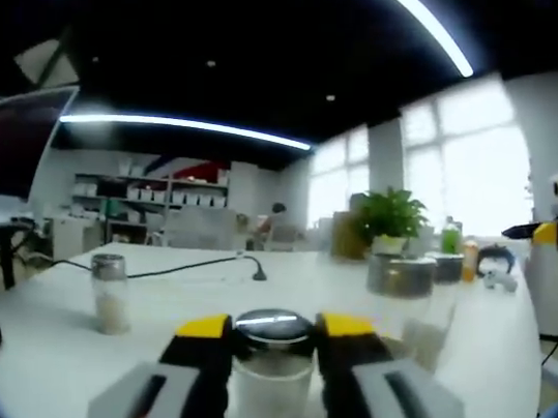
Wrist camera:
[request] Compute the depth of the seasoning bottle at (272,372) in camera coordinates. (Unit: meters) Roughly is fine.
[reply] 0.08 m.
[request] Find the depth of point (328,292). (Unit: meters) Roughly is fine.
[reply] 0.46 m.
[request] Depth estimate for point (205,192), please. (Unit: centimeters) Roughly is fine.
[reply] 487 cm.
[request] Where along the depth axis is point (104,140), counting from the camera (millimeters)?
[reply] 3680 mm.
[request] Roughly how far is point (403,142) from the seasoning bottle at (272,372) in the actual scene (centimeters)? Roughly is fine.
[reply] 313 cm.
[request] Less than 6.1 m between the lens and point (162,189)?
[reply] Yes.
